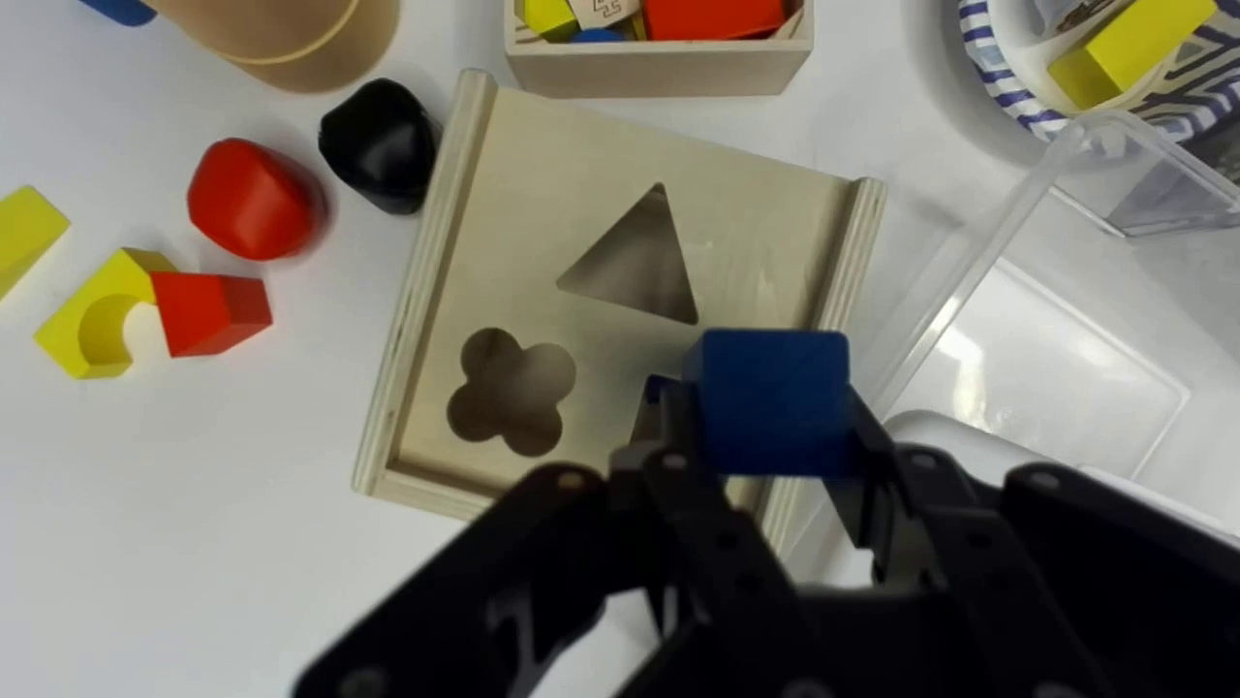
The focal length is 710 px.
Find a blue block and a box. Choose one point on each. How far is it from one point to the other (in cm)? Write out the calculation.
Blue block: at (763, 376), depth ~ 14.5 cm
Box: at (635, 69), depth ~ 32.2 cm
Gap in the image plane ~ 13.5 cm
Depth gap = 32.2 - 14.5 = 17.7 cm
Total distance = sqrt(gap in the image plane**2 + depth gap**2) = sqrt(13.5**2 + 17.7**2) = 22.3 cm
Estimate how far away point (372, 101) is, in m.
0.318
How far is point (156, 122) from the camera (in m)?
0.359
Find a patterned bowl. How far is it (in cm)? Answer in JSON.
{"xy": [1190, 98], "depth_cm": 33.8}
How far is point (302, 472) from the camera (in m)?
0.367
